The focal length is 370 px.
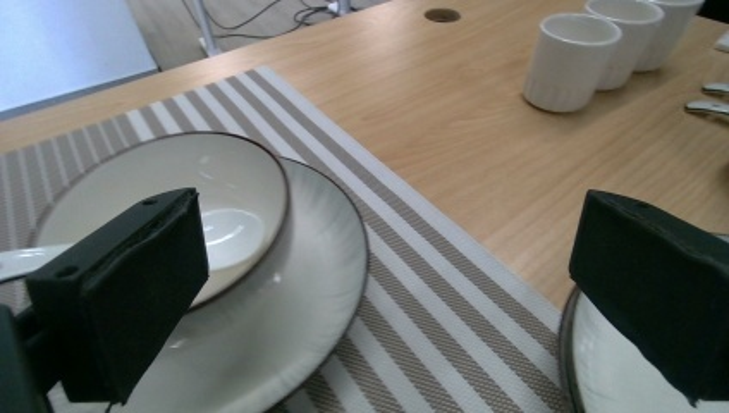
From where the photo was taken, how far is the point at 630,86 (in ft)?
1.22

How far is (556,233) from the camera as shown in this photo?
25.1 cm

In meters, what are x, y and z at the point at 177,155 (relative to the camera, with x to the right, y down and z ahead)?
(-0.106, -0.028, 0.211)

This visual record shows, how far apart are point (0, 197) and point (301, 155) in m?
0.23

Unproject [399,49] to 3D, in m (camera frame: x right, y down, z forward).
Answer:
(0.042, -0.184, 0.435)

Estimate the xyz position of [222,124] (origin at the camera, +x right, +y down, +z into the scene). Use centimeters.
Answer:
(-13.0, -7.4, 34.1)

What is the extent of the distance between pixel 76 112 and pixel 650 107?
1.800ft

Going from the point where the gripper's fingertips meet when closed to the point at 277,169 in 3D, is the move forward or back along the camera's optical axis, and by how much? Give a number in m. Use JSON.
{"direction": "forward", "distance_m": 0.080}

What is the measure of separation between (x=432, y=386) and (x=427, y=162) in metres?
0.17

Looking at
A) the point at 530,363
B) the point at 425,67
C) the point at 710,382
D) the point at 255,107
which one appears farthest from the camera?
the point at 425,67

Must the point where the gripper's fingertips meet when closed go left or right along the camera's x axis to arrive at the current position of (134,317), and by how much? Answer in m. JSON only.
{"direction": "left", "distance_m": 0.051}

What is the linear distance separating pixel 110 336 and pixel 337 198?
0.18 meters

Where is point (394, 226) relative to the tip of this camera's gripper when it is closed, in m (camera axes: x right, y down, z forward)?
(0.011, 0.012, 0.145)

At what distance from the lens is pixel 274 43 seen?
45.1cm

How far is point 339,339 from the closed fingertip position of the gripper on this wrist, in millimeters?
86

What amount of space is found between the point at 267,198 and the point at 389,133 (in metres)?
0.15

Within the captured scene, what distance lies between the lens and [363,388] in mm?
188

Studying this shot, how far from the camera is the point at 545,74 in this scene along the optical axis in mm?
322

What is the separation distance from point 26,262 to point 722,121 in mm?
500

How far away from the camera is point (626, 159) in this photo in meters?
0.30

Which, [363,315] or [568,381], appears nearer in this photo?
[568,381]

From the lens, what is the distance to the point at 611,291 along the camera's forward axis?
0.267ft

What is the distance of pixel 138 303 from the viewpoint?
6.7cm

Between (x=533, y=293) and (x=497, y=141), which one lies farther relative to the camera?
(x=497, y=141)

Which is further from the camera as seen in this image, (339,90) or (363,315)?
(339,90)

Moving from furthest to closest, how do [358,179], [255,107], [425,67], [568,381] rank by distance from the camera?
[425,67], [255,107], [358,179], [568,381]

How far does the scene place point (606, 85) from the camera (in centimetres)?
35.4
